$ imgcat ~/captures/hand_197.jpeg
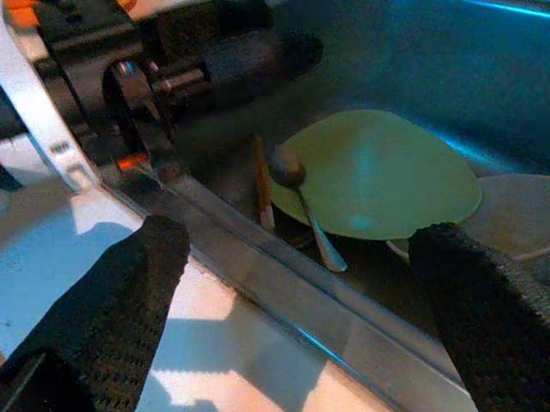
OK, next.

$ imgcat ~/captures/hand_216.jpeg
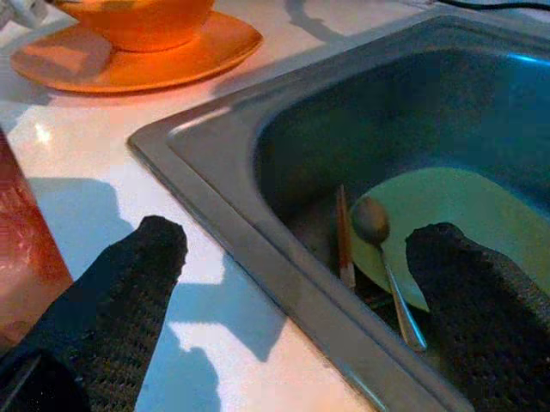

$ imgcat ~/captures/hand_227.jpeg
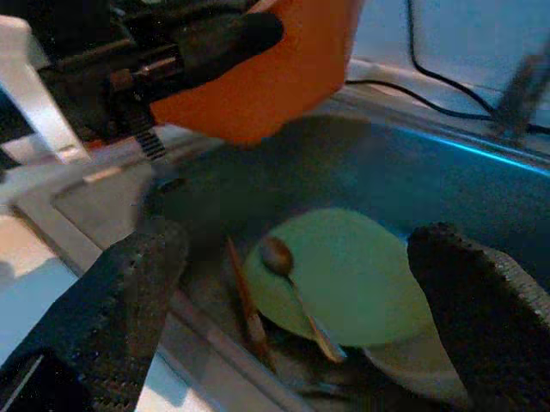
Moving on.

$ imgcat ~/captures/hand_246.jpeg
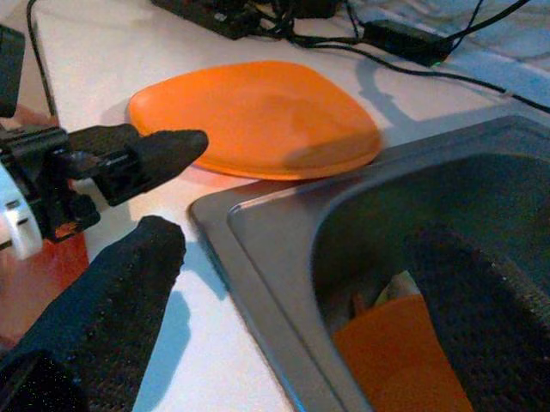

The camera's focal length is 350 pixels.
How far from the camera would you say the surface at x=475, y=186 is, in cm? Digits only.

34.7

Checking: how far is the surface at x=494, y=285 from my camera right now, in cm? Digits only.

7.0

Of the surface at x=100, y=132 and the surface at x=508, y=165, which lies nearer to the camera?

surface at x=100, y=132

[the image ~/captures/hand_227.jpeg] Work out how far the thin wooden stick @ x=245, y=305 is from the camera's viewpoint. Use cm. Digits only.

38.6

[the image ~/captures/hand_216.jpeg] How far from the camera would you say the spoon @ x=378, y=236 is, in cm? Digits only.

37.1

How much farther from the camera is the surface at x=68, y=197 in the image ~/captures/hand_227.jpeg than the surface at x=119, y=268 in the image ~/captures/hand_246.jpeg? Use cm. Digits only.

19.1

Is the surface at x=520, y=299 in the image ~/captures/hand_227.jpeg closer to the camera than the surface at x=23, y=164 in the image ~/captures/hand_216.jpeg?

yes

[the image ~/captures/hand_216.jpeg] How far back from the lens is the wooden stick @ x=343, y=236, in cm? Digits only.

36.6

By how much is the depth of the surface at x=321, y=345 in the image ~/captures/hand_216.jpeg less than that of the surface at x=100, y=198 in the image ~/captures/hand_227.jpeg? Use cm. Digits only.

12.5

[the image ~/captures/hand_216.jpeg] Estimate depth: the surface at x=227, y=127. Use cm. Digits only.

25.5

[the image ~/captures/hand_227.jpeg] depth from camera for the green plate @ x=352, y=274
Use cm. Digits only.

40.1

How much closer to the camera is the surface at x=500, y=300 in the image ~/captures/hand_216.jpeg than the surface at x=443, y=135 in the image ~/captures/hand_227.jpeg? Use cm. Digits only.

32.2

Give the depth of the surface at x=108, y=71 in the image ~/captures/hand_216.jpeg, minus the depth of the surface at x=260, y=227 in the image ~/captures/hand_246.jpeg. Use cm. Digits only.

8.4

